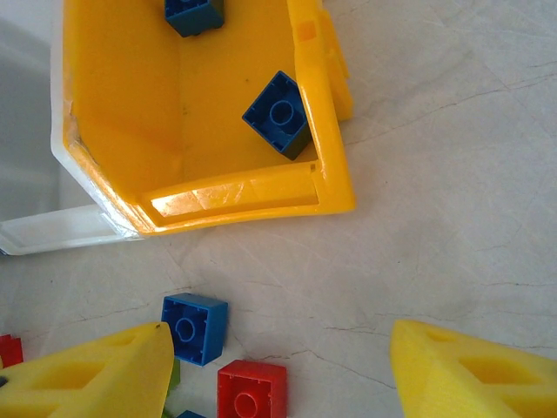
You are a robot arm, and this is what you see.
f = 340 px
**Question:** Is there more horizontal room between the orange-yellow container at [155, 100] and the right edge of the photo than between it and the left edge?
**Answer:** yes

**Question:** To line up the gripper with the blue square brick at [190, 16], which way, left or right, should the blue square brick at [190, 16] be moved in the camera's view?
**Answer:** right

